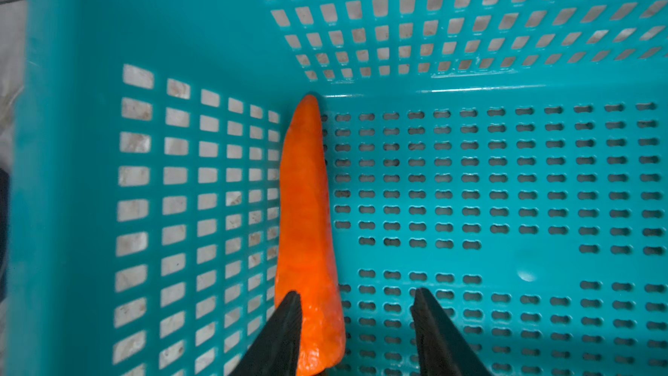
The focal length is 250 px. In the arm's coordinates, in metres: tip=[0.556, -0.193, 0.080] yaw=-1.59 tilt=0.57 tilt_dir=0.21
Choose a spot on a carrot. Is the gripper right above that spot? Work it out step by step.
Carrot: pixel (307, 265)
Where the gripper would land: (369, 259)
Offset right in the image ~ -0.030 m
Offset up in the image ~ 0.002 m
Image right, in the arm's axes = (cos(yaw), sin(yaw)) = (cos(-1.59), sin(-1.59)) = (-0.019, -1.000)
Image up, in the arm's axes = (-sin(yaw), cos(yaw)) = (1.000, -0.019)
Move = offset right * image right + offset up * image up = -0.030 * (-0.019, -1.000) + 0.002 * (1.000, -0.019) = (0.003, 0.030) m
Target = tip + move = (0.556, -0.193) + (0.003, 0.030) = (0.559, -0.163) m
Length of the move = sqrt(0.003**2 + 0.030**2) = 0.030 m
Lined up (within 0.02 m)? 0.030 >= 0.02, so no
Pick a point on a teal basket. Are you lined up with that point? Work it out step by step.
Teal basket: pixel (508, 59)
Where the gripper would land: (369, 259)
Offset right in the image ~ 0.077 m
Offset up in the image ~ 0.103 m
Image right, in the arm's axes = (cos(yaw), sin(yaw)) = (cos(-1.59), sin(-1.59)) = (-0.019, -1.000)
Image up, in the arm's axes = (-sin(yaw), cos(yaw)) = (1.000, -0.019)
Move = offset right * image right + offset up * image up = 0.077 * (-0.019, -1.000) + 0.103 * (1.000, -0.019) = (0.102, -0.079) m
Target = tip + move = (0.556, -0.193) + (0.102, -0.079) = (0.658, -0.272) m
Length of the move = sqrt(0.102**2 + (-0.079)**2) = 0.129 m
Lined up (within 0.02 m)? 0.129 >= 0.02, so no
